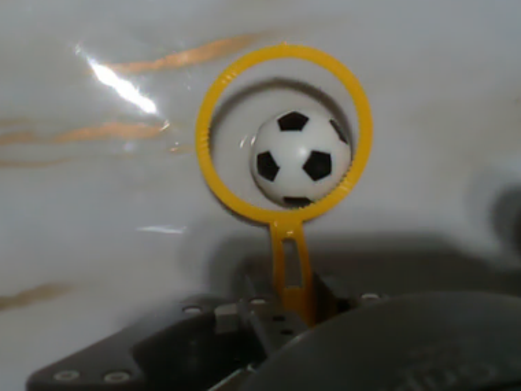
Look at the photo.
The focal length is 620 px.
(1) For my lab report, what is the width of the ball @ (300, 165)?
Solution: 3.6 centimetres.
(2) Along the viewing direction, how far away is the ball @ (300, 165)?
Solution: 20.8 centimetres.
